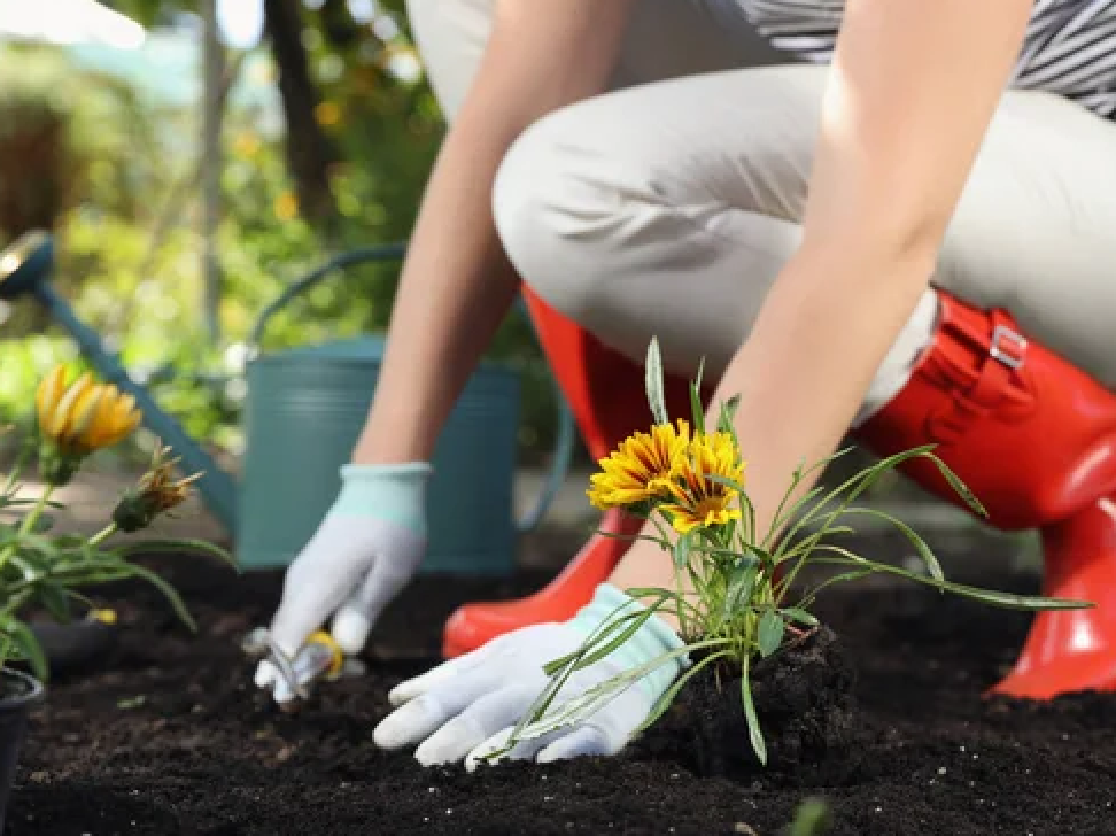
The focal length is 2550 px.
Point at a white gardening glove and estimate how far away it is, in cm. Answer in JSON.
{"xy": [515, 683], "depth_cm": 151.2}
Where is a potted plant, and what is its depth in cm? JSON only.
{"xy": [740, 600], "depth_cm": 142.1}
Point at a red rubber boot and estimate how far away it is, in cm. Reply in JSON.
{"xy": [1075, 504], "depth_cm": 187.2}
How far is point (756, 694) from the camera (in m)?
1.444
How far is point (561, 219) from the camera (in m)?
1.794
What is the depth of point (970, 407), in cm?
178.7
